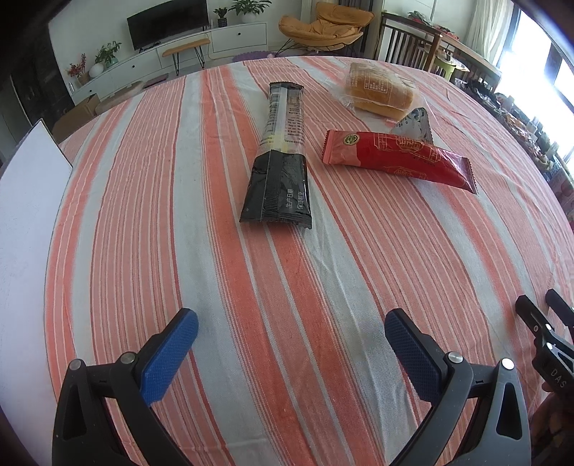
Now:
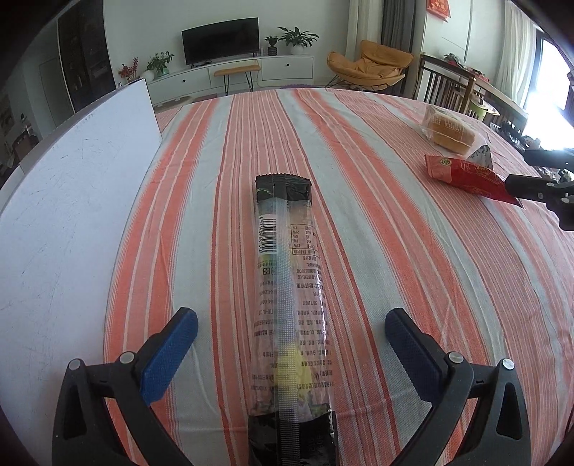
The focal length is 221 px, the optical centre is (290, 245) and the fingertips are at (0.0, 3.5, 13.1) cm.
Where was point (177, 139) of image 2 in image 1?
[83, 164]
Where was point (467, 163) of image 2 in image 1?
[384, 137]
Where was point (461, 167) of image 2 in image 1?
[374, 144]
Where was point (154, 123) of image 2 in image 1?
[57, 161]
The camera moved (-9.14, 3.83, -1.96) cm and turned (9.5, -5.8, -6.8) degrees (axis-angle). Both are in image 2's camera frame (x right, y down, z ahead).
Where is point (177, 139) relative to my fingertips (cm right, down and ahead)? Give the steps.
Same point in image 1: (83, 164)
Lens distortion: too large to triangulate
Depth by eye ≈ 24.3 cm
Right of the camera ≈ -15.0 cm
Down from the camera ≈ -14.3 cm
From the fingertips = (right, down, depth) - fingertips = (-15.0, -14.3, 24.3) - (0.0, 3.5, 13.1) = (-15.0, -17.8, 11.2) cm
If I closed now, would that point be between the fingertips? no
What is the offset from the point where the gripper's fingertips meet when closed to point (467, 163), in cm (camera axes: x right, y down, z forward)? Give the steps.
Same point in image 1: (384, 137)
Lens distortion: too large to triangulate
Depth by eye ≈ 16.1 cm
Right of the camera ≈ 18.3 cm
Down from the camera ≈ -8.5 cm
From the fingertips = (right, down, depth) - fingertips = (18.3, -8.5, 16.1) - (0.0, 3.5, 13.1) = (18.3, -12.0, 3.0) cm
If I closed now, would that point be between the fingertips? no
